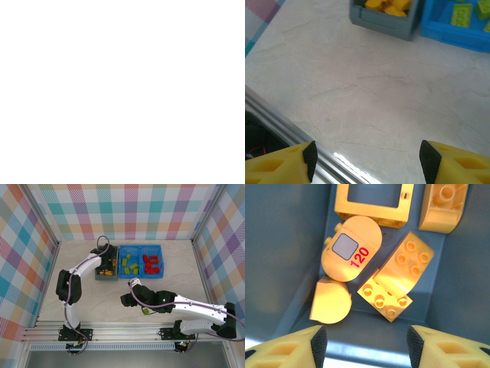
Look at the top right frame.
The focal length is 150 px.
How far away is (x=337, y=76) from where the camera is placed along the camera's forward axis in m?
0.365

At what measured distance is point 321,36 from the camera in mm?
424

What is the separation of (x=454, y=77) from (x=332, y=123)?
0.867 ft

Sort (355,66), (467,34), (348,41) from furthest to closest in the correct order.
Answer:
1. (348,41)
2. (355,66)
3. (467,34)

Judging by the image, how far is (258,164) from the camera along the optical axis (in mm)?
65

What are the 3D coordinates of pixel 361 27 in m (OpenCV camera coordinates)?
(-0.010, -0.168, 0.388)

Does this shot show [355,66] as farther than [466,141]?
Yes

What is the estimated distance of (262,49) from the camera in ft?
1.610

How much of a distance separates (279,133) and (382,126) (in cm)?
25.5

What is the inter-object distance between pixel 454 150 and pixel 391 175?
224 millimetres

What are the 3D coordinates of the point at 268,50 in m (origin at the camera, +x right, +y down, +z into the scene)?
(-0.312, -0.134, 0.479)

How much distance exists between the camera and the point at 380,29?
319mm

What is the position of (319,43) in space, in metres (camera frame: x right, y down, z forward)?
(-0.128, -0.135, 0.417)

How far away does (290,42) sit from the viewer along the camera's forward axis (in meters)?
0.456

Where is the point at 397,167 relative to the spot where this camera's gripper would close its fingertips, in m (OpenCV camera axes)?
(0.056, 0.097, 0.174)

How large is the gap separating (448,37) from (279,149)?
0.424m

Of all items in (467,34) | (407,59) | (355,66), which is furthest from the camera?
(355,66)

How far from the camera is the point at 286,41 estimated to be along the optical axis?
464mm

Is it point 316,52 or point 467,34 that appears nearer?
point 467,34

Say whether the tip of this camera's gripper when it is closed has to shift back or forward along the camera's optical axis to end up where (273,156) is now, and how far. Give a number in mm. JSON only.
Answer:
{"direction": "back", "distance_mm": 22}

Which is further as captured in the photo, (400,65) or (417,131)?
(400,65)

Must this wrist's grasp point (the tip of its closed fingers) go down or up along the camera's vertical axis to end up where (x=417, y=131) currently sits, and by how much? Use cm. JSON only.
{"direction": "down", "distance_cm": 3.7}

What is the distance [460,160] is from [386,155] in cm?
22.7

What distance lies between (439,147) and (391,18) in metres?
0.275

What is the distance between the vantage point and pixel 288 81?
1.346 ft

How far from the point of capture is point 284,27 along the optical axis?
48.9cm

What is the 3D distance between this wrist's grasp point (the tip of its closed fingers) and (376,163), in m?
0.211
